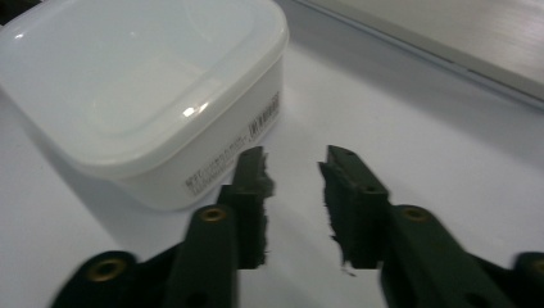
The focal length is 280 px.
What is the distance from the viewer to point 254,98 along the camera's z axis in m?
0.14

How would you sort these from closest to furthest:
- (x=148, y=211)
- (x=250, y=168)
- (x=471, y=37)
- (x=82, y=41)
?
1. (x=250, y=168)
2. (x=82, y=41)
3. (x=148, y=211)
4. (x=471, y=37)

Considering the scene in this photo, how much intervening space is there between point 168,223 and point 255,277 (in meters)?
0.06

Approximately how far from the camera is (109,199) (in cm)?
16.0

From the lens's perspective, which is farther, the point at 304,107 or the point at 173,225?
the point at 304,107

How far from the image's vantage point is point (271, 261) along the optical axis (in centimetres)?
13.9

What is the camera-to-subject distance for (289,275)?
5.32 inches

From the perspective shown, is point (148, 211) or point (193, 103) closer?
point (193, 103)

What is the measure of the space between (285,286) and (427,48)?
0.18m

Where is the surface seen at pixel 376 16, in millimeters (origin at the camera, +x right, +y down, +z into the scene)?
(76, -99, 200)

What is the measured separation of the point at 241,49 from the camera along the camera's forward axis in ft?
0.41

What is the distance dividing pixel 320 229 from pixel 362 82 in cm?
10.6

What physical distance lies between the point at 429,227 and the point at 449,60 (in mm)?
166

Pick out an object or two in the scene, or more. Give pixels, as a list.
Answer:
- box [137, 96]

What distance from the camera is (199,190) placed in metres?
0.15

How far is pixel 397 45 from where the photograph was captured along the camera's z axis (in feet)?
0.67

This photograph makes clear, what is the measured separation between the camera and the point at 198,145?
127mm

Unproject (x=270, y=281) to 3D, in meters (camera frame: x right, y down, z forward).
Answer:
(-0.001, 0.062, 0.134)
